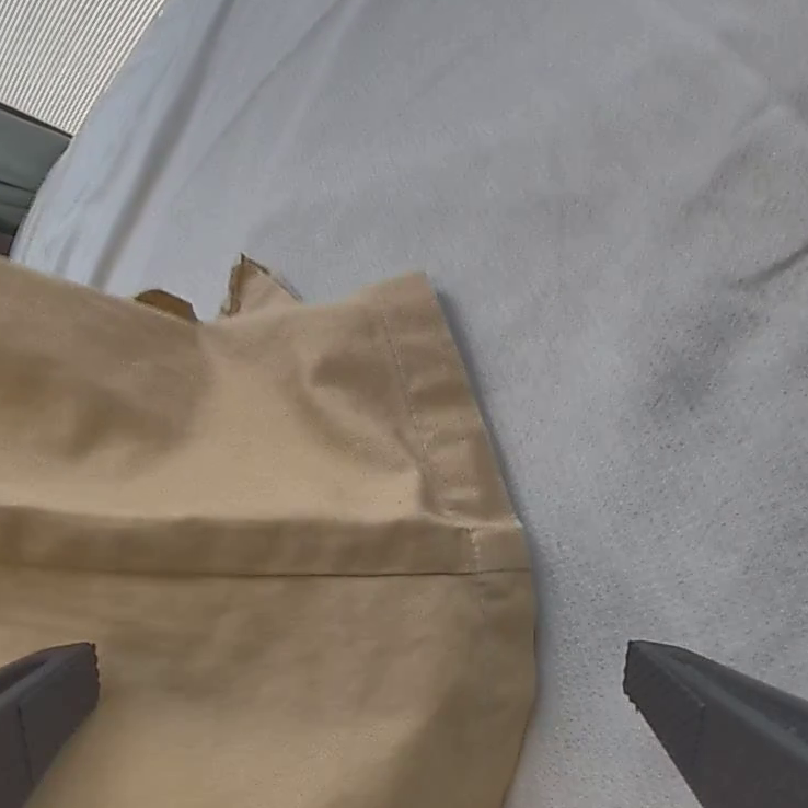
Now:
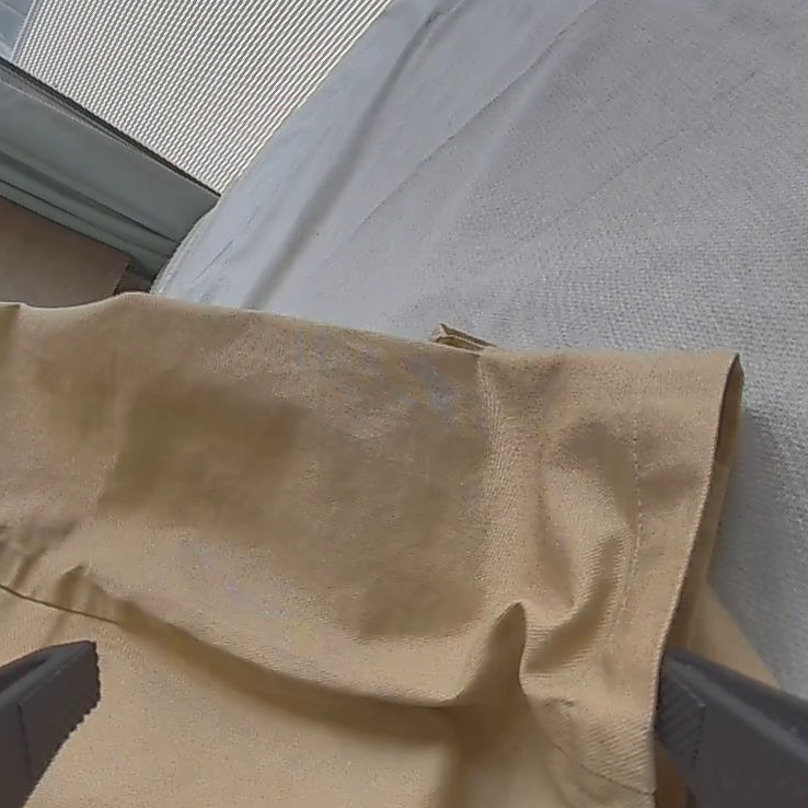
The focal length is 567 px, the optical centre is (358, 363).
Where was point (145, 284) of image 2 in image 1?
[5, 238]
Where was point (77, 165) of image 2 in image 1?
out of view
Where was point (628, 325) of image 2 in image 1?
[454, 218]
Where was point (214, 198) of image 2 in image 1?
[66, 141]
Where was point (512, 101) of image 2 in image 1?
[344, 12]
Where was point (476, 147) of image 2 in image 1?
[311, 61]
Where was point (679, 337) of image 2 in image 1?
[498, 225]
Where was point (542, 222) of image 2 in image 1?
[374, 130]
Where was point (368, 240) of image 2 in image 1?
[217, 164]
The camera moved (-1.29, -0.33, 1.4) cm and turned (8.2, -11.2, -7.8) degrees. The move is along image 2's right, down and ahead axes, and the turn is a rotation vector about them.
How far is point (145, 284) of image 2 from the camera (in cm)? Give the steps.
In image 1: (5, 238)
Lens distortion: too large to triangulate
Estimated depth ≈ 135.5 cm
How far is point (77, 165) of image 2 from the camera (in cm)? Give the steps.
In image 1: out of view, so can't triangulate
Estimated depth ≈ 110.0 cm
